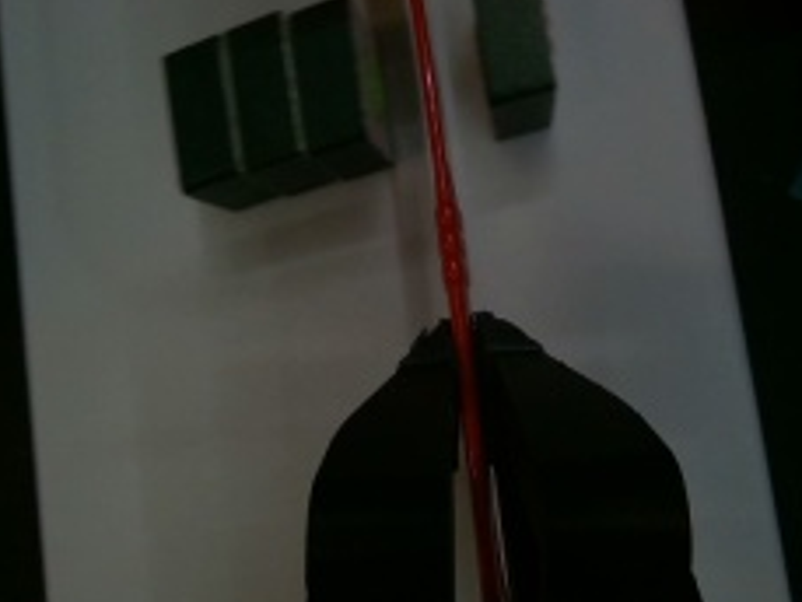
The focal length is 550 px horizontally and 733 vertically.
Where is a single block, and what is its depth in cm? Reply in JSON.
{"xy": [520, 36], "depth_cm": 15.2}
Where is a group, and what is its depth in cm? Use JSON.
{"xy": [271, 103], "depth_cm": 16.2}
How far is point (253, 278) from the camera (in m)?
0.20
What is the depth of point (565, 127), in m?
0.19
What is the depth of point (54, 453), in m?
0.21
